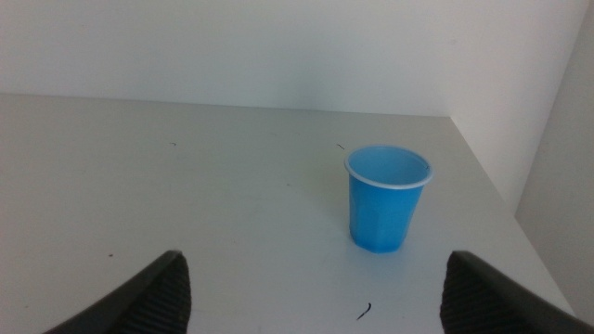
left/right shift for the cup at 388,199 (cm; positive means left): -6
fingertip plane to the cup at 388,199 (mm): 197
